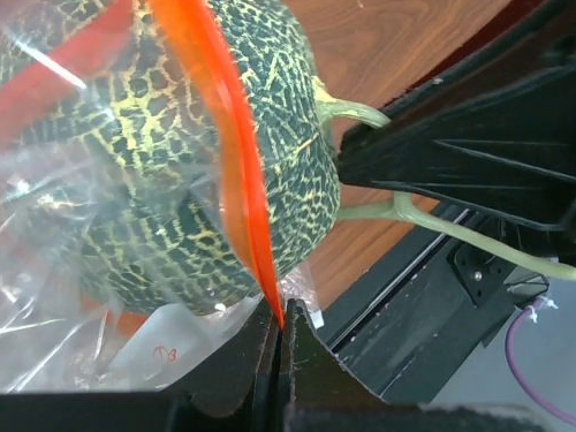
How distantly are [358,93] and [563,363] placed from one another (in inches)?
16.67

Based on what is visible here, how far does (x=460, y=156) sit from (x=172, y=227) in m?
0.095

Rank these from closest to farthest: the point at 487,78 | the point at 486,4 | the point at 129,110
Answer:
1. the point at 129,110
2. the point at 487,78
3. the point at 486,4

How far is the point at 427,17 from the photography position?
460 millimetres

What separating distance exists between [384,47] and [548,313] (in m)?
0.371

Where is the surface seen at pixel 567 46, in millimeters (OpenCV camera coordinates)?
(72, -44, 113)

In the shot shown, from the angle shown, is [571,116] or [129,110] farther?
[571,116]

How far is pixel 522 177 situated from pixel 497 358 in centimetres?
39.8

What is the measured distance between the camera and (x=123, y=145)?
0.108 meters

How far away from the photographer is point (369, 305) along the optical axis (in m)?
0.407

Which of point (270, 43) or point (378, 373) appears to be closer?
point (270, 43)

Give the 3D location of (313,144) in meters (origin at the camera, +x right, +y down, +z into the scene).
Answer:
(0.008, -0.022, 0.137)

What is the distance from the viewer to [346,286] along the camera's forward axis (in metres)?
0.397

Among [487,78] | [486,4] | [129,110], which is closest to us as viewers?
[129,110]

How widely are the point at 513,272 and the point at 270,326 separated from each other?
1.504ft

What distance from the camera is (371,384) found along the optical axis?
0.399 m

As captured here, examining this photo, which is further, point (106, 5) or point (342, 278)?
point (342, 278)

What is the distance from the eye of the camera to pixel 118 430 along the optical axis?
0.108 feet

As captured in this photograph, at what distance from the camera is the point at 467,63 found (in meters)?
0.138

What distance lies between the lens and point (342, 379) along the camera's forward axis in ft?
0.276

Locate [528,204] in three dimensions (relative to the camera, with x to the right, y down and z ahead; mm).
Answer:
(85, -4, 154)

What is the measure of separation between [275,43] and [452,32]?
420mm

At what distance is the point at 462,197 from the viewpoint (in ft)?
0.519
